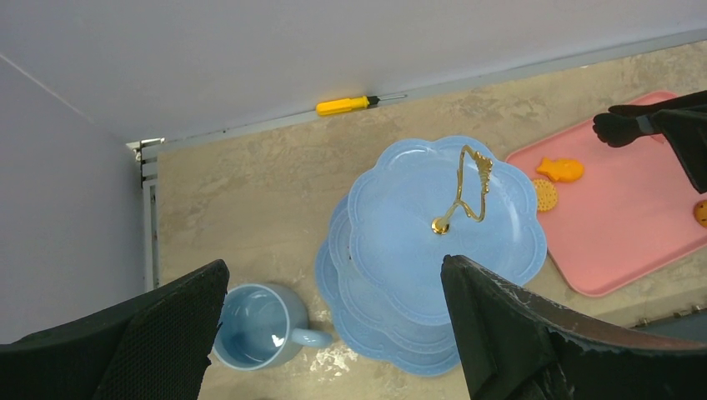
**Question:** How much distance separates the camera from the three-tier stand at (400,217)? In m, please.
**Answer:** 0.297 meters

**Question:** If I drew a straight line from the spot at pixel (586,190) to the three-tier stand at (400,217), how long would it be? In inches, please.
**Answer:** 14.0 inches

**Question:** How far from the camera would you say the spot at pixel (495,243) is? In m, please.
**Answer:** 0.287 meters

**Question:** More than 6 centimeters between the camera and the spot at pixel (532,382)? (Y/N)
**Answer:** Y

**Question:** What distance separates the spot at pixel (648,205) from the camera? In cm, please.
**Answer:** 49.3 centimeters

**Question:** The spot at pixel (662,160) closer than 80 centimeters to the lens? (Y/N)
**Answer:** Y

